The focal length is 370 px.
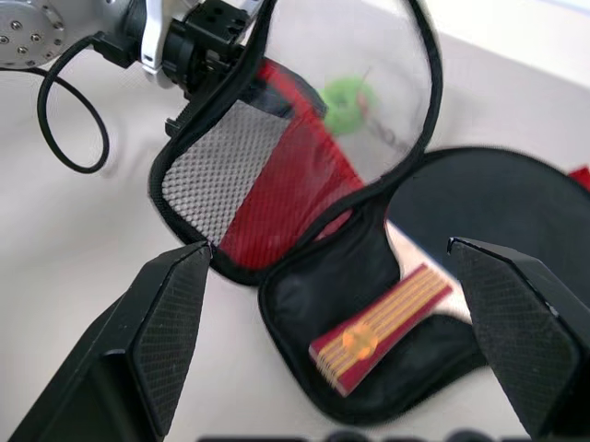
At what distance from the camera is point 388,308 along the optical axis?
23.6cm

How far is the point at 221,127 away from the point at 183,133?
2.3 cm

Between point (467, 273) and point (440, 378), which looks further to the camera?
point (440, 378)

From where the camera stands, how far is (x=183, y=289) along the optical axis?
8.3 centimetres

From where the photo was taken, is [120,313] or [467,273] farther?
[467,273]

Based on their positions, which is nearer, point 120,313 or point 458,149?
point 120,313

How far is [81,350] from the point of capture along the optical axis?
0.198 feet

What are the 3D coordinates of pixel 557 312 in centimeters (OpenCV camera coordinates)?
(4.8, 1.6, 6.4)

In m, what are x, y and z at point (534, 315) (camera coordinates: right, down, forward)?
(0.047, 0.018, 0.069)

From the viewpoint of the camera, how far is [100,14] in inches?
9.10

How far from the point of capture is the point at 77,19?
23.0 centimetres

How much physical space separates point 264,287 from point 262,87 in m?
0.13

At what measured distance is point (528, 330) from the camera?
71 millimetres

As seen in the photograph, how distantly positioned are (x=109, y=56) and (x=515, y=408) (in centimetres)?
27.5

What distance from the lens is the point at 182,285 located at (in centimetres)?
8.2

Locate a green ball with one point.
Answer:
(346, 97)

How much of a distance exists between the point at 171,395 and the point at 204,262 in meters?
0.04

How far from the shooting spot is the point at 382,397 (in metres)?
0.22
